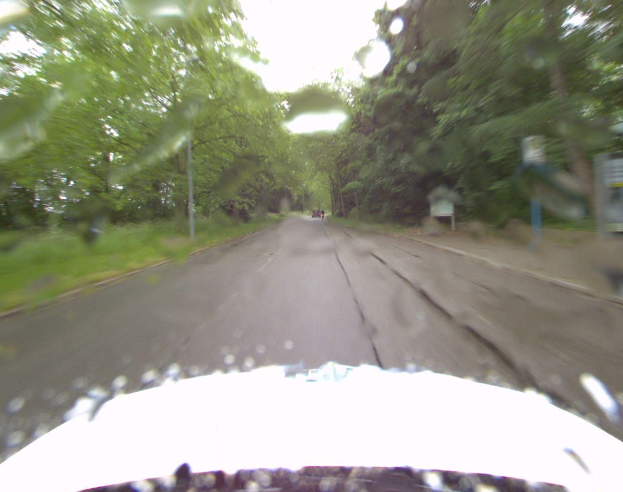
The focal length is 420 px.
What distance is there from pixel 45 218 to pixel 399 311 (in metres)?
43.4

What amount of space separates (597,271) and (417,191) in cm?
1565

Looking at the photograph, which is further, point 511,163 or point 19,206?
point 19,206

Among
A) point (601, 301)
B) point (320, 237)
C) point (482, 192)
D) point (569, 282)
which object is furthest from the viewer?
point (320, 237)

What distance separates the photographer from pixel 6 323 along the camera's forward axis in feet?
22.2

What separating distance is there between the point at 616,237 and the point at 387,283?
17.9ft

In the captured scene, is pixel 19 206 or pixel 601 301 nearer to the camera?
pixel 601 301

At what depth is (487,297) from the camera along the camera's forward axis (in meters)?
7.15

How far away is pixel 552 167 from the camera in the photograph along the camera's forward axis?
12797mm

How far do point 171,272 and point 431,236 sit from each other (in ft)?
41.8

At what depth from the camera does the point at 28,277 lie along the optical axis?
9.74m

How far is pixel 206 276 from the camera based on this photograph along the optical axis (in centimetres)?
1035

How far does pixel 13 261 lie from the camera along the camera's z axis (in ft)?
36.9

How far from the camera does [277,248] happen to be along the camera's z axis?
17.5 m

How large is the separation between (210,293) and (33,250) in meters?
7.33

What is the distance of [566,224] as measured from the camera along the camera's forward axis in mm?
13084

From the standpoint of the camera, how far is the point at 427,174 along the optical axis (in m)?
22.9

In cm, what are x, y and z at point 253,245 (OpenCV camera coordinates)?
(-272, -9, 2024)

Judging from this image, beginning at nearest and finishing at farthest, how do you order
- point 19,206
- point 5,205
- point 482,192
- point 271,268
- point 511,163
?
point 271,268
point 511,163
point 482,192
point 19,206
point 5,205

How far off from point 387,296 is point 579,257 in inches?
224

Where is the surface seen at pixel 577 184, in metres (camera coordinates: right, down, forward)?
(8.23, -1.90, 12.91)

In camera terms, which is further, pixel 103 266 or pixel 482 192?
pixel 482 192

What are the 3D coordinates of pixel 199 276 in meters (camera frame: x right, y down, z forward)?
(-2.73, 0.72, 10.47)
